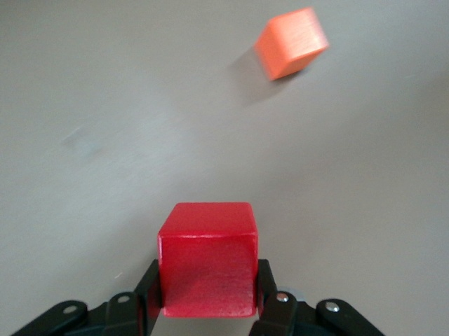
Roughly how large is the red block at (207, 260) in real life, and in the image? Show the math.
Real size ≈ 6.6 cm
Edge pixels: (207, 203), (207, 317)
Size in pixels = 317 − 203 = 114 px
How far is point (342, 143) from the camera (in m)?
0.335
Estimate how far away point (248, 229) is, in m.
0.139
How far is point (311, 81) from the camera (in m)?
0.332
